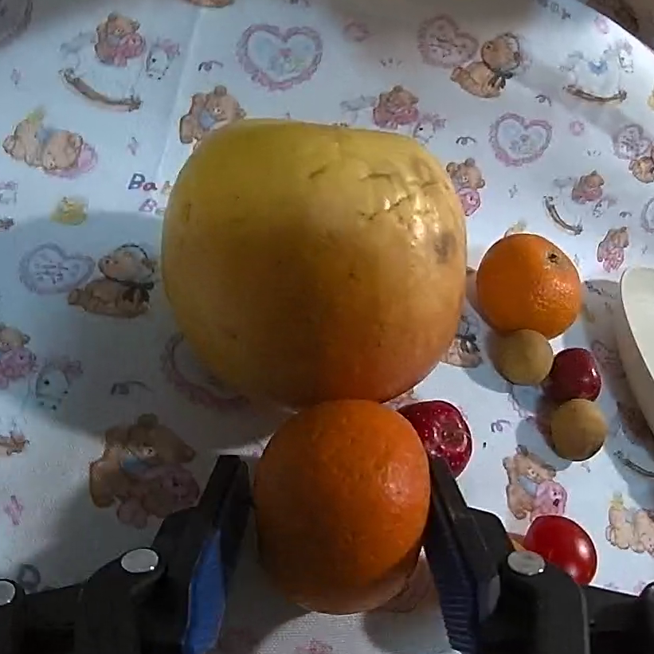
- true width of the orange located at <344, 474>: 0.036 metres
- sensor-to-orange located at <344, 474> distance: 0.091 metres
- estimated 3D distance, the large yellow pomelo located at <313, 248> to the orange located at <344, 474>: 0.045 metres
